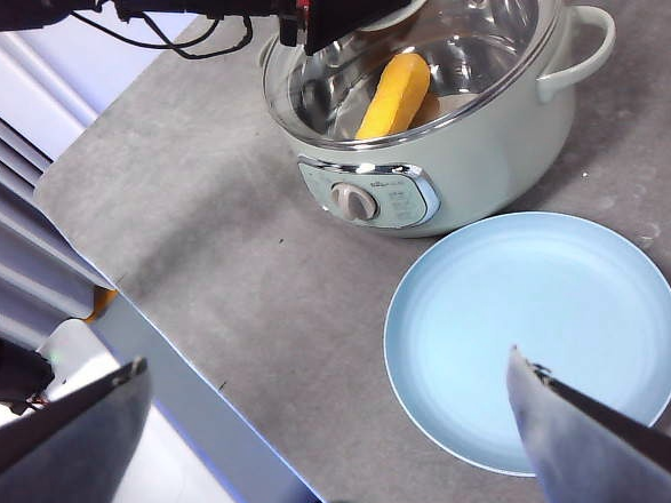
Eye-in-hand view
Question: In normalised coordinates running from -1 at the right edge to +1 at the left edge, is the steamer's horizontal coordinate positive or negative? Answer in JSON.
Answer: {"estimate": "negative"}

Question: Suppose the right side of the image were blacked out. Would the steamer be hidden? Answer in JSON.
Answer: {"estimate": "yes"}

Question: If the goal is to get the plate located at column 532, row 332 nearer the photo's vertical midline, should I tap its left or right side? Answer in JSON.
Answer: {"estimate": "right"}

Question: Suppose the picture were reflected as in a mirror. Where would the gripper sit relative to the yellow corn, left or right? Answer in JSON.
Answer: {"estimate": "right"}

